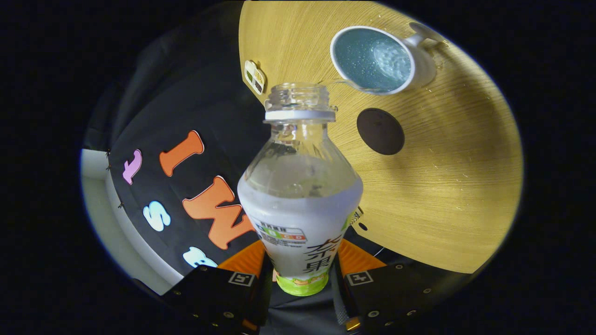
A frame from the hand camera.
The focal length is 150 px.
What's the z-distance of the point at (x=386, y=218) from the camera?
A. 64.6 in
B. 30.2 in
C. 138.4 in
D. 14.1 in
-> D.
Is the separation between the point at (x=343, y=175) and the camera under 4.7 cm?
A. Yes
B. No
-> B.
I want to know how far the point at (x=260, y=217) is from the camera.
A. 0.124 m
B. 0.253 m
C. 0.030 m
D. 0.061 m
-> D.
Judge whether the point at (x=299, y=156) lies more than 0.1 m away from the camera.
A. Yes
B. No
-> B.
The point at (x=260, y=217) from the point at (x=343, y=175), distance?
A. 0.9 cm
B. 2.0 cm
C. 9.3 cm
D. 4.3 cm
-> D.
